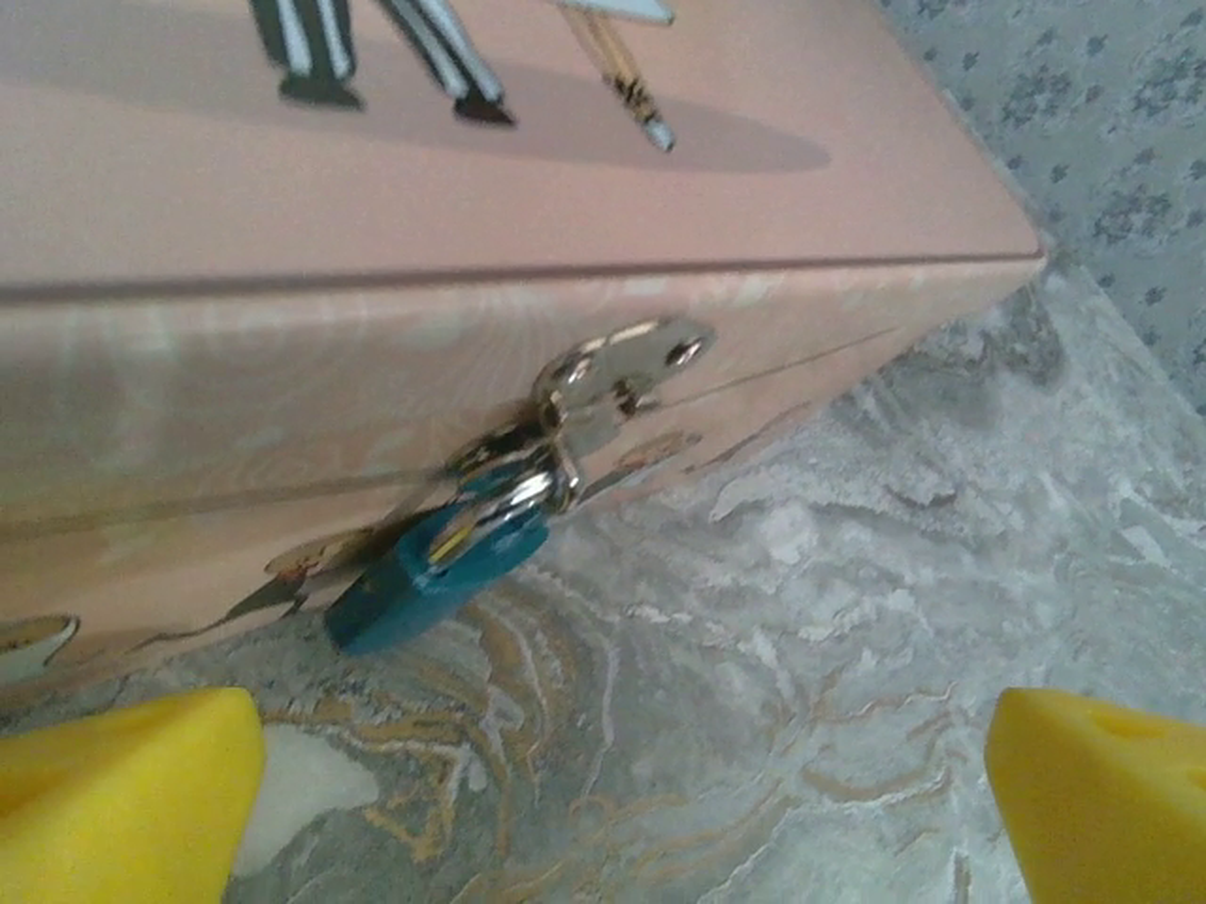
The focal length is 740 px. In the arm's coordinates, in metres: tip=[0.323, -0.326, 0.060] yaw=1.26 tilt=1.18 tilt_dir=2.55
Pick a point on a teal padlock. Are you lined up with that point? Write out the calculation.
Teal padlock: at (438, 569)
Going straight down, the gripper lands at: (484, 794)
Offset right in the image ~ -0.024 m
Offset up in the image ~ 0.017 m
Image right, in the arm's axes = (cos(yaw), sin(yaw)) = (cos(1.26), sin(1.26)) = (0.306, 0.952)
Image up, in the arm's axes = (-sin(yaw), cos(yaw)) = (-0.952, 0.306)
Move = offset right * image right + offset up * image up = -0.024 * (0.306, 0.952) + 0.017 * (-0.952, 0.306) = (-0.024, -0.018) m
Target = tip + move = (0.323, -0.326) + (-0.024, -0.018) = (0.299, -0.344) m
Length of the move = sqrt((-0.024)**2 + (-0.018)**2) = 0.030 m
Lined up (within 0.02 m)? 0.030 >= 0.02, so no
